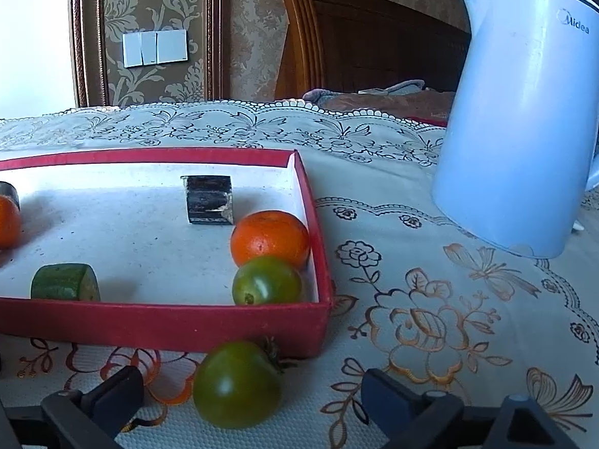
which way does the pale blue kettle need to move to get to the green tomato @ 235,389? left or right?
left
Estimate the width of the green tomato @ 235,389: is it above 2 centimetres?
yes
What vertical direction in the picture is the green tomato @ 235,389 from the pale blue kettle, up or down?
down
